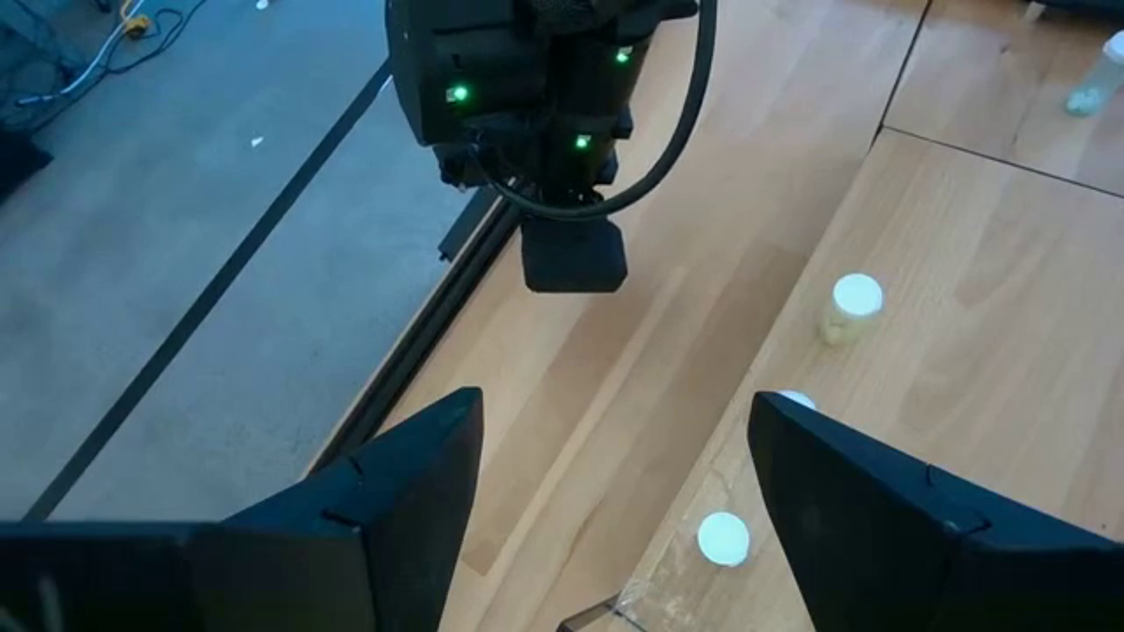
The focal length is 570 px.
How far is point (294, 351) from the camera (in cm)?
153.3
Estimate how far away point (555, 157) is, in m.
0.333
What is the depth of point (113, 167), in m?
1.985
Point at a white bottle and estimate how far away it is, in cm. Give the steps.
Position in the image: (852, 309)
Endpoints: (833, 295), (866, 326)
Size in the image = √((866 - 833)² + (326 - 295)²) = 45 px
Real size ≈ 2.8 cm
Distance = focal length × real size / size in the image = 570 × 2.8 / 45 = 35.5 cm
